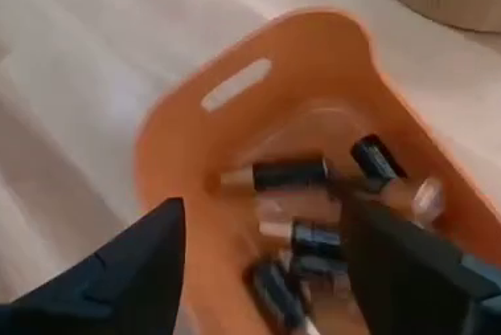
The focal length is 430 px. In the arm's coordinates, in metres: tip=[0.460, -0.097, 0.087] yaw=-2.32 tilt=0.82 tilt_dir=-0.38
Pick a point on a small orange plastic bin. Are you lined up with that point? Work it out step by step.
Small orange plastic bin: pixel (328, 233)
Where the gripper would land if lowered vertically: (318, 255)
Gap right in the image ~ 0.005 m
Gap up in the image ~ 0.008 m
Image right, in the arm's axes = (cos(yaw), sin(yaw)) = (cos(-2.32), sin(-2.32)) = (-0.681, -0.732)
Image up, in the arm's axes = (-sin(yaw), cos(yaw)) = (0.732, -0.681)
Move = gap right * image right + gap up * image up = 0.005 * (-0.681, -0.732) + 0.008 * (0.732, -0.681) = (0.002, -0.009) m
Target = tip + move = (0.460, -0.097) + (0.002, -0.009) = (0.462, -0.106) m
Length of the move = sqrt(0.002**2 + (-0.009)**2) = 0.009 m
Lined up (within 0.02 m)? 0.009 < 0.02, so yes
